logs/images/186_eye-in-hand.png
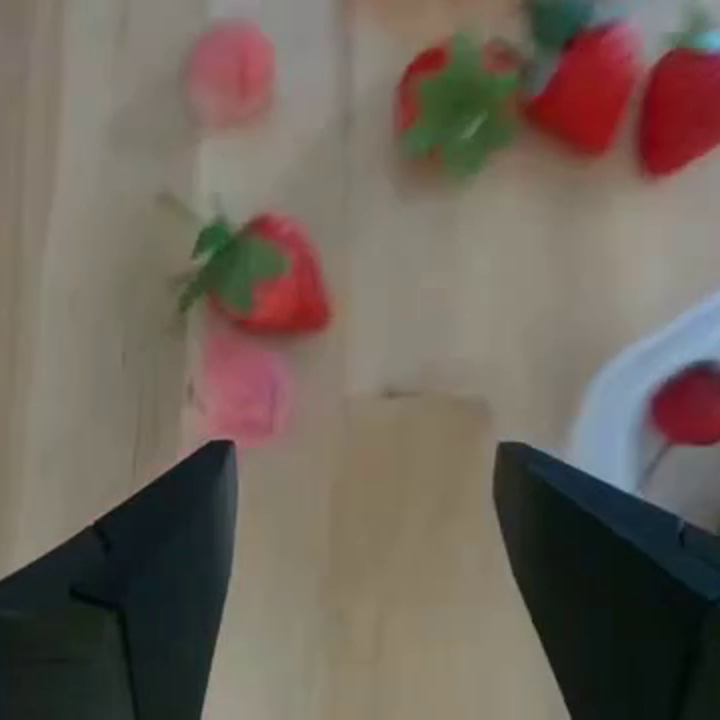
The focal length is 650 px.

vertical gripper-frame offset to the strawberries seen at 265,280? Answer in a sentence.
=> In the wrist view, the vertical jog that puts the tool tip in line with the strawberries seen at 265,280 is 0.7 inches up.
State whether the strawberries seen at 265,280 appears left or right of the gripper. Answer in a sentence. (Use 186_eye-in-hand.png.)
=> Relative to the gripper, the strawberries seen at 265,280 is on the left.
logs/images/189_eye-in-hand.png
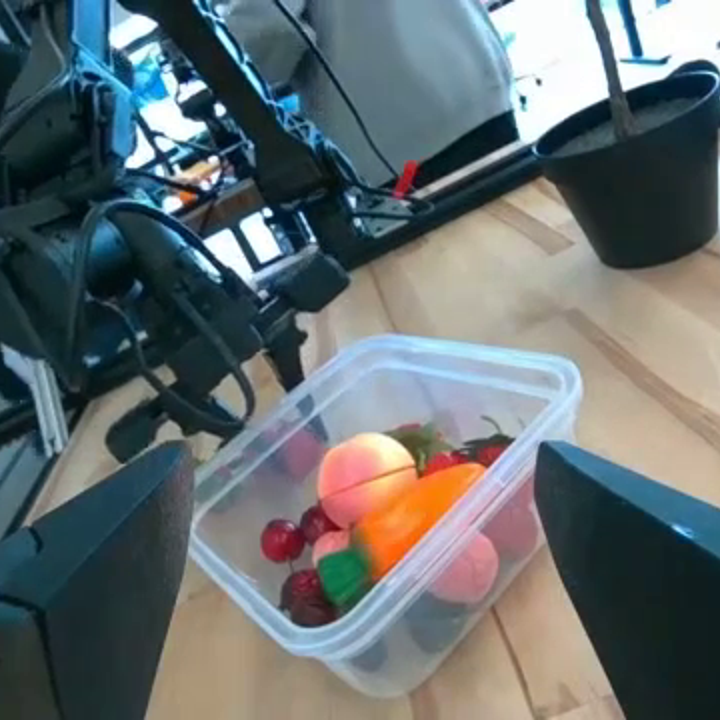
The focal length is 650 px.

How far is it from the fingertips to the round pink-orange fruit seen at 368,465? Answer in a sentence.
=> From the fingertips, the distance to the round pink-orange fruit seen at 368,465 comes to 8.4 inches.
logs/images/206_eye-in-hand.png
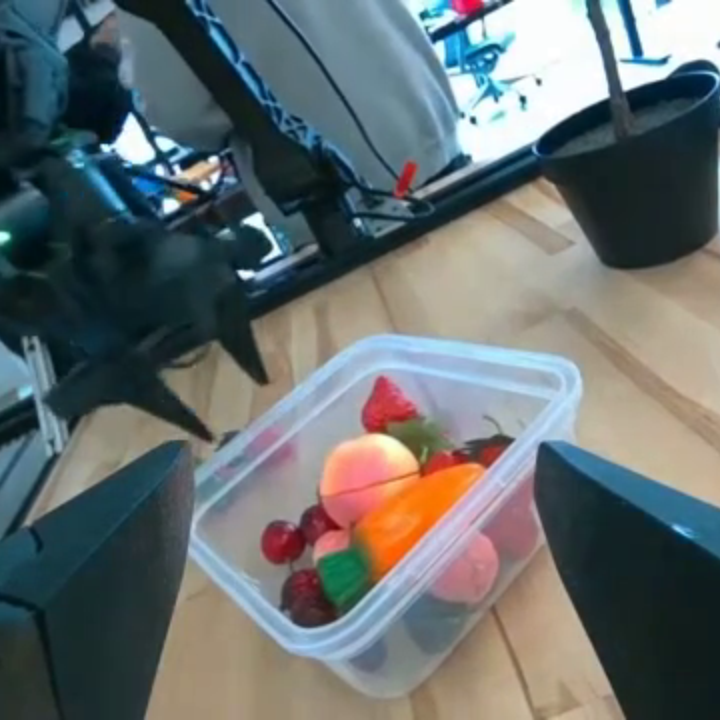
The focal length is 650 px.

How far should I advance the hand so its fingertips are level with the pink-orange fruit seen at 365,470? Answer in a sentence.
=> Along the gripper's pointing direction, the pink-orange fruit seen at 365,470 lies ahead of the fingertips by 7.2 inches.
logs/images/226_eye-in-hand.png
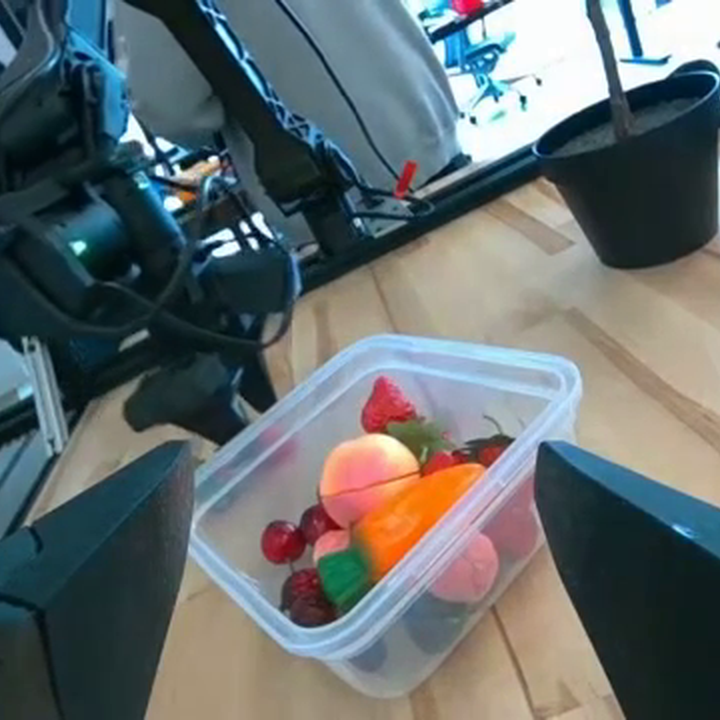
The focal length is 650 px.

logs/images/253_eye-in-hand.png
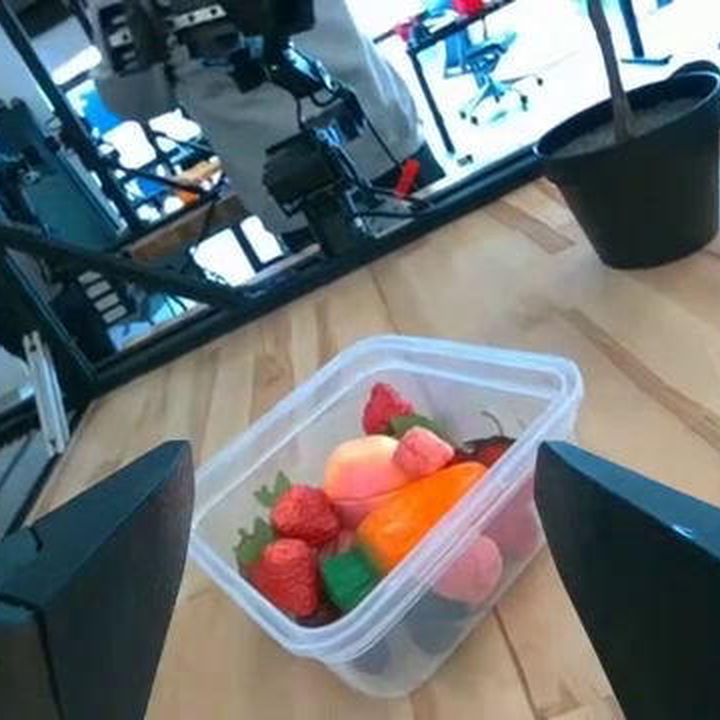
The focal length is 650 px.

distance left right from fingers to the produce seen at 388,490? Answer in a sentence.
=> The left/right displacement of the produce seen at 388,490 relative to the tool tip is 0.8 inches to the right.
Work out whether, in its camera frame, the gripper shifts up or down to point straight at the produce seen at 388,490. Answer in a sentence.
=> As shown by the wrist cam, the gripper reaches the produce seen at 388,490 in aim by moving down.
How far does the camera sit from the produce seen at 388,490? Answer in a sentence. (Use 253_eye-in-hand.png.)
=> Looking through the camera, the produce seen at 388,490 is about 12.0 inches away.
